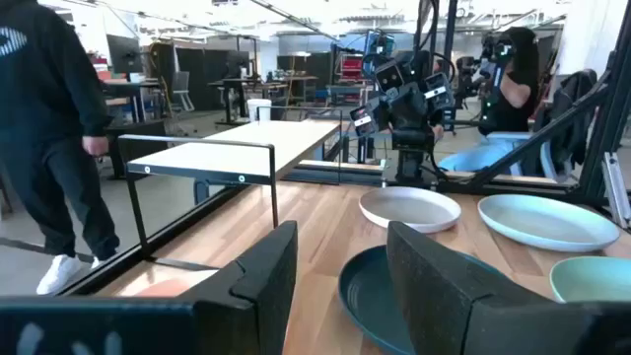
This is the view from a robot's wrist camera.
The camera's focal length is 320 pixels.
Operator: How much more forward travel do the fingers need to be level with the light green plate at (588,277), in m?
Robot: Approx. 0.236 m.
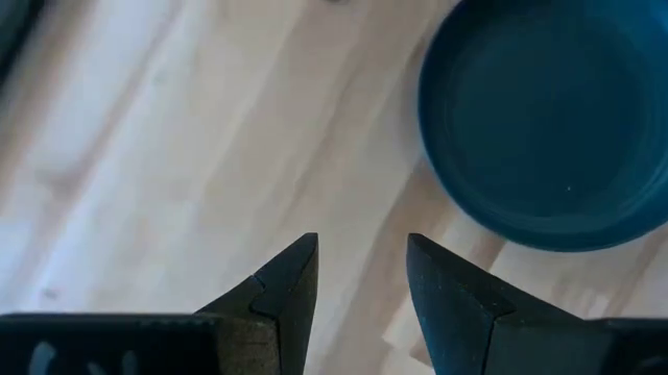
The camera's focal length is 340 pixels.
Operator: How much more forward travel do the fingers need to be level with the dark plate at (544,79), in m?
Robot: Approx. 0.165 m.
